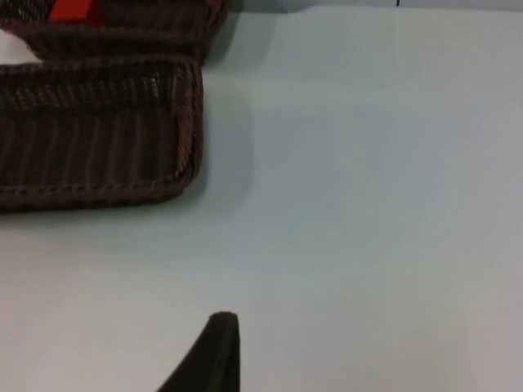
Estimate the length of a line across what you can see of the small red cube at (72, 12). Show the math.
Physical size ≈ 6.0 cm
Edge pixels: (51, 12), (101, 12)
Size in pixels = 101 - 51 = 50 px
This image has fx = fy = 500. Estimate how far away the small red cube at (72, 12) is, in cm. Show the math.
Distance = focal length · physical size / size in pixels = 500 · 6.0 / 50 = 60.0 cm
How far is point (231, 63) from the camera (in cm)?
64.0
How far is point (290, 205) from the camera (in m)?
0.488
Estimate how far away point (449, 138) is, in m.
0.539
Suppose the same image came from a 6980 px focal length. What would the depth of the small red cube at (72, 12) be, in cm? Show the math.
Distance = focal length · physical size / size in pixels = 6980 · 6.0 / 50 = 837.6 cm
